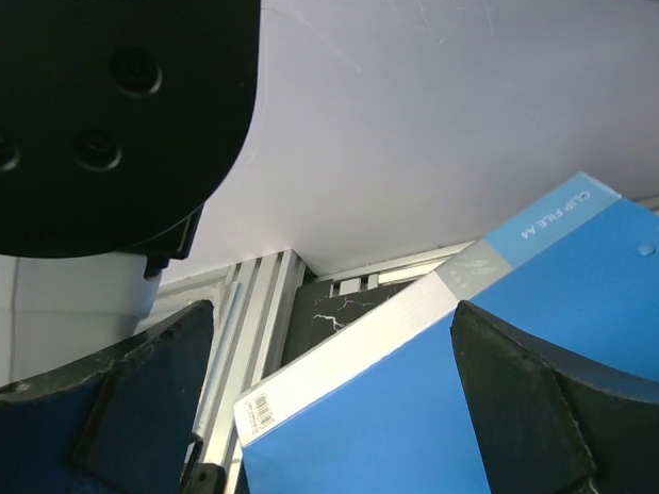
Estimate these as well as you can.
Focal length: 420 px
The spot at pixel (644, 119) vs the spot at pixel (76, 25): is the first one farther from the camera?
yes
What distance separates the spot at pixel (63, 348) from the camera (centimetres)?
about 10.9 cm
What's the camera's distance to the spot at pixel (516, 239) (centimetres)?
about 28.9 cm
For this image, determine the depth of the spot at pixel (379, 324). Answer in centimetres.
about 30.5 cm
Say the depth of the spot at pixel (161, 435). Answer in centimetres.
about 10.4 cm
Report the point-to-point distance between the spot at pixel (161, 435) and the spot at pixel (76, 25). Answer in centimetres.
about 9.1 cm
Depth to the spot at pixel (411, 114), please. Answer in centimetres.
about 30.2 cm
